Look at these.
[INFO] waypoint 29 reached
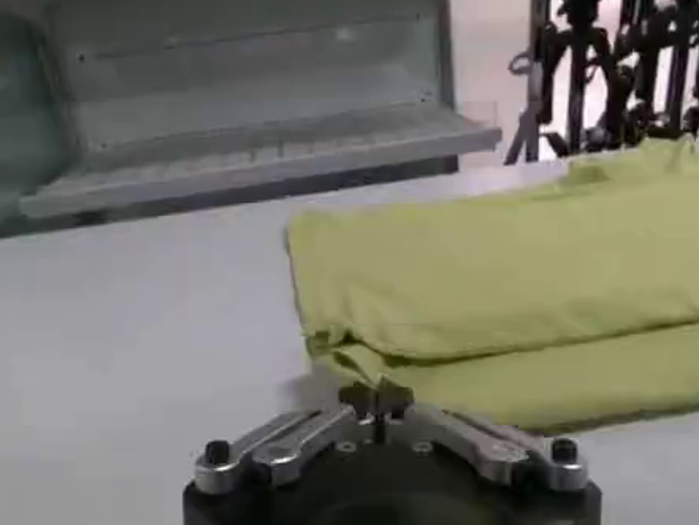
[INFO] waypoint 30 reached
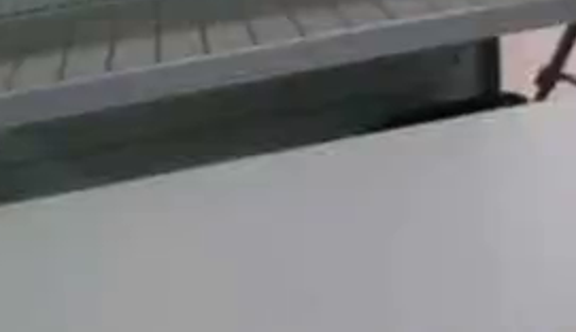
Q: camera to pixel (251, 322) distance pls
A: 278 mm
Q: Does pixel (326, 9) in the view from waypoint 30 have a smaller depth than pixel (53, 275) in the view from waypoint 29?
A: nope
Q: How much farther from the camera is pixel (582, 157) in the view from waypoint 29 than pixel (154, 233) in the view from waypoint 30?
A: 220 mm
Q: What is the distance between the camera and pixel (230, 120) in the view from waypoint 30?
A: 1213 mm
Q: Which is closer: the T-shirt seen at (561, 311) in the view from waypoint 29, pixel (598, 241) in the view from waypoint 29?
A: the T-shirt seen at (561, 311) in the view from waypoint 29
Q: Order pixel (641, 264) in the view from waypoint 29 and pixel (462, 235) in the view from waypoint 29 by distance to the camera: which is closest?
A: pixel (641, 264) in the view from waypoint 29
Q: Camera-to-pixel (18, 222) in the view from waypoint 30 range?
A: 389 mm
